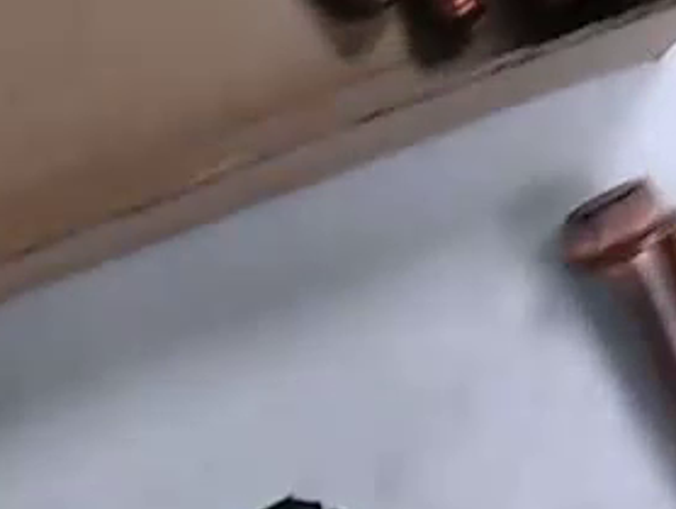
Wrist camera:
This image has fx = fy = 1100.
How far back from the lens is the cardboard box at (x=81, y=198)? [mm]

198

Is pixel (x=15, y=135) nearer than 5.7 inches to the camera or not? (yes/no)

no

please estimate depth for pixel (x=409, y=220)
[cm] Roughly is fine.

20

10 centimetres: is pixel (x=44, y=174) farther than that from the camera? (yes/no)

yes

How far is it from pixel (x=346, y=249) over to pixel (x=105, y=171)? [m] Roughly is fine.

0.04

